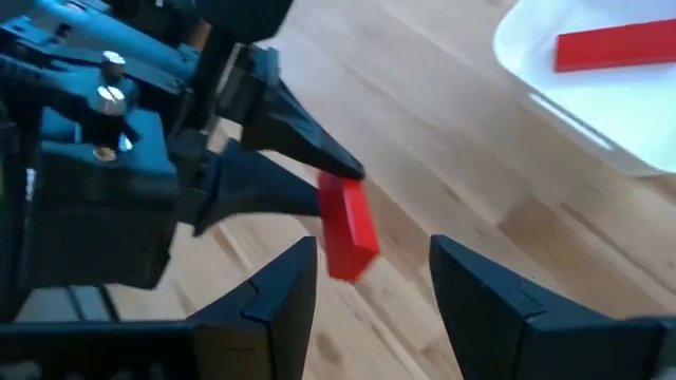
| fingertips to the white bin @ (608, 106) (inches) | 7.3 right / 1.0 up / 6.4 forward |
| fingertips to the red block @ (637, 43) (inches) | 7.6 right / 2.7 up / 6.4 forward |
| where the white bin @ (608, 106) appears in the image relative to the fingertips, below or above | above |
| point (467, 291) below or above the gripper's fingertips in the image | below |
